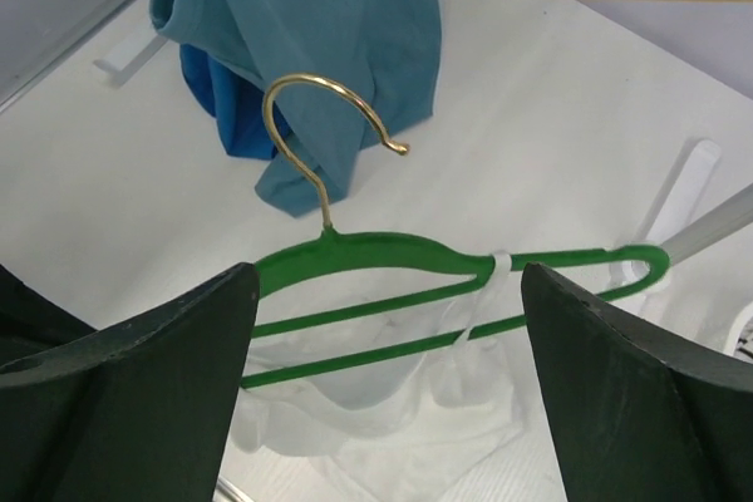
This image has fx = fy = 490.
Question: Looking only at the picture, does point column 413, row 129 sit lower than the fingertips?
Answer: No

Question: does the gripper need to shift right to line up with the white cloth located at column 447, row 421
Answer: Yes

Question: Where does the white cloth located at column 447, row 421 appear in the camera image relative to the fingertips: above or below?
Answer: Below

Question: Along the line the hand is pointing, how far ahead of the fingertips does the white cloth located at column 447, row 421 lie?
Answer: Roughly 0.063 meters

